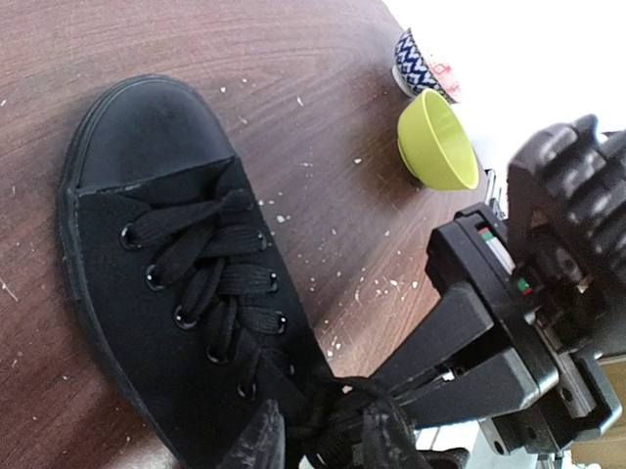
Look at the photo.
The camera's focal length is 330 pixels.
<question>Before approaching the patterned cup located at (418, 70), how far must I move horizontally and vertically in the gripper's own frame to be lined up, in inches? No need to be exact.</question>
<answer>Right by 4 inches / up by 5 inches</answer>
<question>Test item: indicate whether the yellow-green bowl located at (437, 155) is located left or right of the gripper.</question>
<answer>Right</answer>
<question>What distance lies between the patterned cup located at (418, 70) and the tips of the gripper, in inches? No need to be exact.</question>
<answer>14 inches</answer>
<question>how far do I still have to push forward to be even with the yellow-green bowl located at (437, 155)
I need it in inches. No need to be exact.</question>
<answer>9 inches</answer>
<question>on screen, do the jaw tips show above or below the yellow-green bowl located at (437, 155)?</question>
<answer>Below</answer>
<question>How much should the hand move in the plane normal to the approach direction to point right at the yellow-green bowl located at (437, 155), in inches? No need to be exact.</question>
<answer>Right by 4 inches / up by 2 inches</answer>
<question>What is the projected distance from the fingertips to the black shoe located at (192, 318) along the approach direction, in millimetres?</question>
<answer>19 millimetres</answer>
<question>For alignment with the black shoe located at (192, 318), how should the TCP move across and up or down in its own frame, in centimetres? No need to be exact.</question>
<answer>Left by 4 centimetres / up by 2 centimetres</answer>
